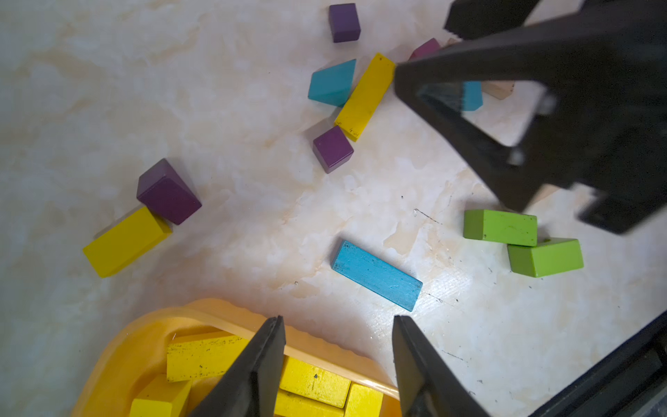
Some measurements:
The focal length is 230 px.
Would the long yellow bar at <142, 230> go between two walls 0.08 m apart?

yes

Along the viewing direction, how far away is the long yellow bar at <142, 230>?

The range from the camera to the long yellow bar at <142, 230> is 20.6 cm.

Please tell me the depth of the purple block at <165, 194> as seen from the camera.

Measured from the camera, the purple block at <165, 194> is 20.5 cm away.

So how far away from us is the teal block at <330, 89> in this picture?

The teal block at <330, 89> sits 23.6 cm from the camera.

